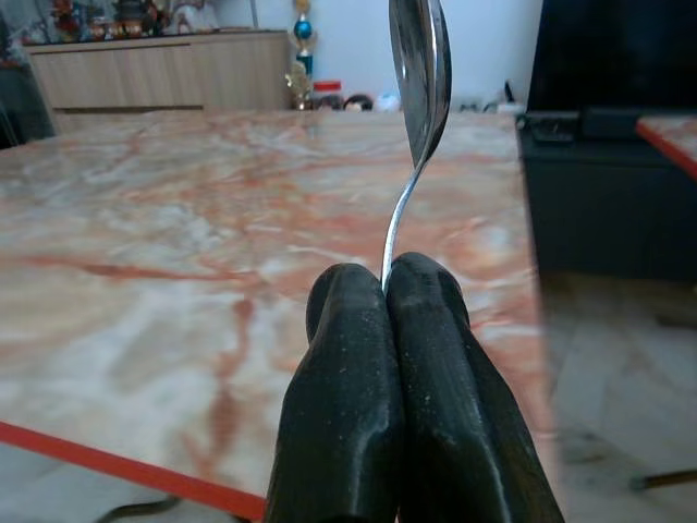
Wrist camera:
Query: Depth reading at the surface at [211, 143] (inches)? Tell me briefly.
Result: 30.1 inches.
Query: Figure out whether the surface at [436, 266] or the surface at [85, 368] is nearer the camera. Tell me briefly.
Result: The surface at [436, 266].
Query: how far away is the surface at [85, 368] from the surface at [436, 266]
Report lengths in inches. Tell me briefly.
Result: About 9.5 inches.
